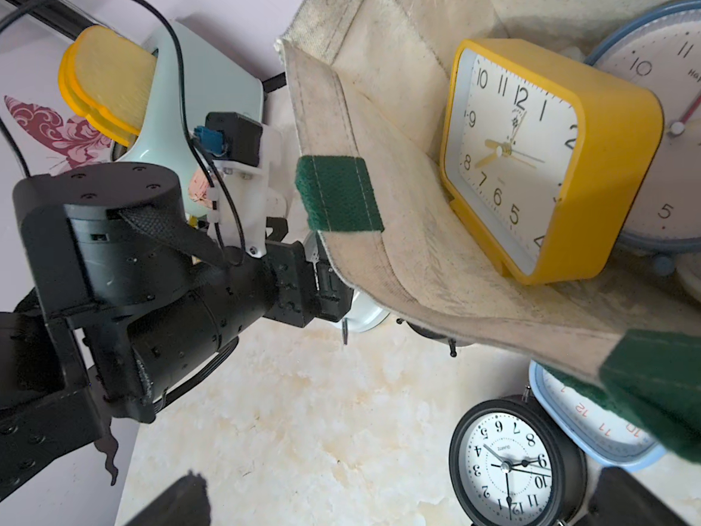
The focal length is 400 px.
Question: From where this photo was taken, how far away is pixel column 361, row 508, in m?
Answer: Somewhere near 0.379 metres.

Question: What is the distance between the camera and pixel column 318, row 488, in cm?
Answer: 42.0 centimetres.

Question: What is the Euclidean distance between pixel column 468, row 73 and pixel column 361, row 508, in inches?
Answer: approx 14.2 inches

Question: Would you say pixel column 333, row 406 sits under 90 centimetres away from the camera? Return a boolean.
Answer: true

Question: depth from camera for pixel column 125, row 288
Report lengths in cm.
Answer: Depth: 23.2 centimetres.

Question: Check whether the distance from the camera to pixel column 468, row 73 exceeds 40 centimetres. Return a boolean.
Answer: false

